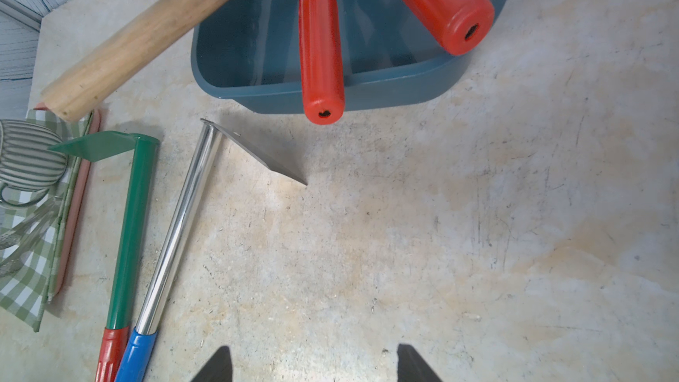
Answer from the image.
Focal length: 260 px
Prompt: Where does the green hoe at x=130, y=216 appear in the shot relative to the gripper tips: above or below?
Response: In the shot, the green hoe at x=130, y=216 is above the gripper tips.

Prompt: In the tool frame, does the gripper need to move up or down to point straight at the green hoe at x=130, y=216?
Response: You'd move down.

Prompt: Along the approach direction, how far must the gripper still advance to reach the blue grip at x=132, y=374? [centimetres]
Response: Approx. 11.9 cm.

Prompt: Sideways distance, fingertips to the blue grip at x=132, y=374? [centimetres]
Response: 21.1 cm to the left or so.

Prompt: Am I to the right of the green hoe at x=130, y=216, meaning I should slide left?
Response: yes

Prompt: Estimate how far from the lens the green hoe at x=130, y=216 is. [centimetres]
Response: Looks like 33.1 cm.

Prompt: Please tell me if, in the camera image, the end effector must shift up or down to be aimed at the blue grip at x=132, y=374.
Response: Direction: down.

